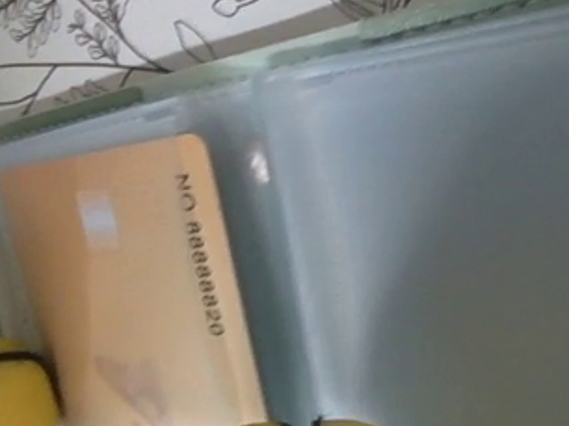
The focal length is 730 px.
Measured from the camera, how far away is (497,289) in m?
0.090

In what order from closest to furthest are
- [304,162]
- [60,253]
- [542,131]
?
[542,131] < [304,162] < [60,253]

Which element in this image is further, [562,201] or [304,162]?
[304,162]

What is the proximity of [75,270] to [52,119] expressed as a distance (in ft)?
0.106

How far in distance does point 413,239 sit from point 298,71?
2.8cm

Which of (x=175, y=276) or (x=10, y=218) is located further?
(x=10, y=218)

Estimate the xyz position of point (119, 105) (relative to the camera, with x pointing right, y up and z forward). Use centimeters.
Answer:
(-3.0, 1.9, 13.0)

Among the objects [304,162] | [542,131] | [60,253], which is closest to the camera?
[542,131]

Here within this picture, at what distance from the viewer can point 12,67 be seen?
14.6cm

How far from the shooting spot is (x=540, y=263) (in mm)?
86

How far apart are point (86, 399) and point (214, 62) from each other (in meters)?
0.067

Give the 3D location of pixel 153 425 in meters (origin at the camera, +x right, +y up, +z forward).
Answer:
(-0.022, -0.036, 0.125)

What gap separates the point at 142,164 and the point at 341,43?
3.6 centimetres

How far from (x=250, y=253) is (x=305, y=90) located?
1.05 inches

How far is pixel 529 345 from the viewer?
89 mm

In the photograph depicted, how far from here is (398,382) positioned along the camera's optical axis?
4.01 inches

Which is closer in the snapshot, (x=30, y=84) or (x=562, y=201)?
(x=562, y=201)

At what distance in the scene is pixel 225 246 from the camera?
0.348ft

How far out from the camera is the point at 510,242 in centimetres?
8.7

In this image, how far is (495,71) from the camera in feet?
0.272

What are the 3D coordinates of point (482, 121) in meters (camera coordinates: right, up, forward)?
(0.024, 0.011, 0.086)

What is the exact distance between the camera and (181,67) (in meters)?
0.120
